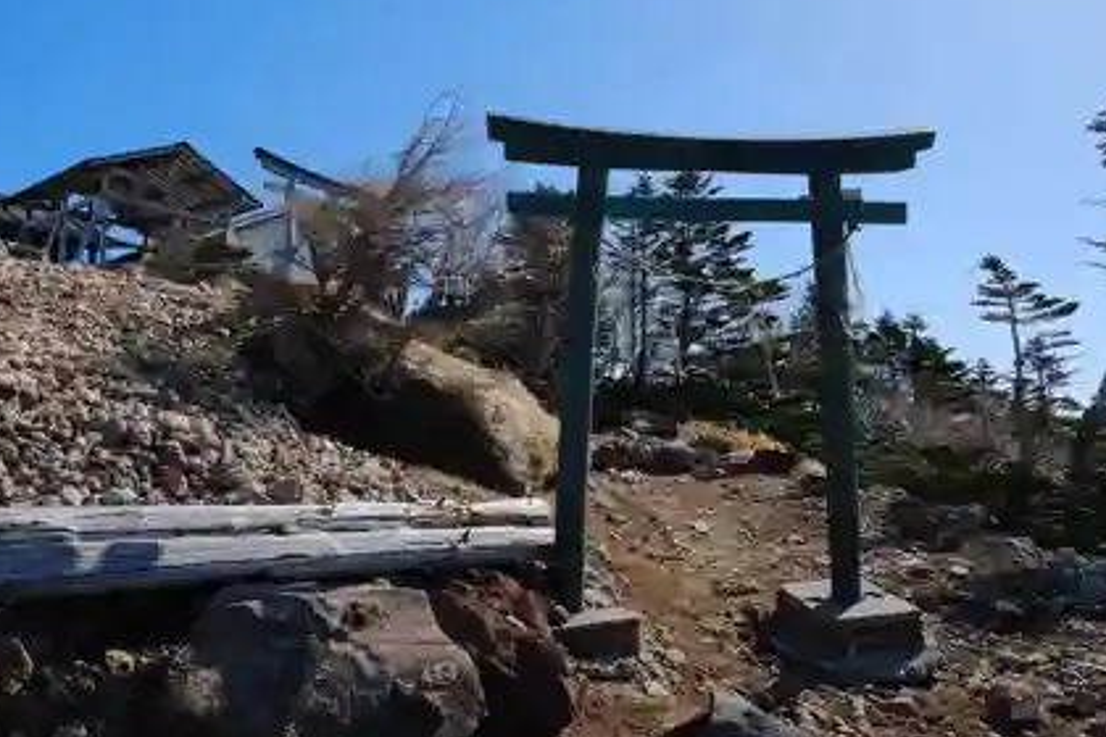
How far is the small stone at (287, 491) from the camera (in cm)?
451.4
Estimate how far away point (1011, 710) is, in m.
4.195
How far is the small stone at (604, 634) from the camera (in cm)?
436.7
